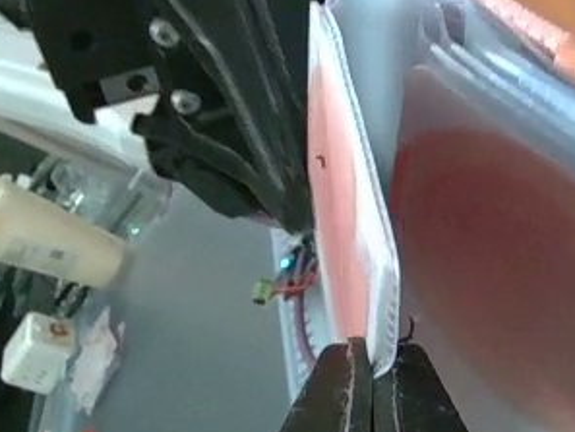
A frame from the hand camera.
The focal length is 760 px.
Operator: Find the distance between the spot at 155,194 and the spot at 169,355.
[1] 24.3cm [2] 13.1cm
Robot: [1]
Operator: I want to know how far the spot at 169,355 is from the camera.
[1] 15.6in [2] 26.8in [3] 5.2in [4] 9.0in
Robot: [2]
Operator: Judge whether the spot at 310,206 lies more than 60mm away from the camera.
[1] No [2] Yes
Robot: [2]
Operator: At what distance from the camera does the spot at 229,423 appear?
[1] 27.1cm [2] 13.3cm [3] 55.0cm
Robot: [3]
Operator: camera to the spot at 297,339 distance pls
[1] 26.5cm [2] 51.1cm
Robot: [2]
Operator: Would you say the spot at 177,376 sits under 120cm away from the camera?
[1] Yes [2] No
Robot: [1]
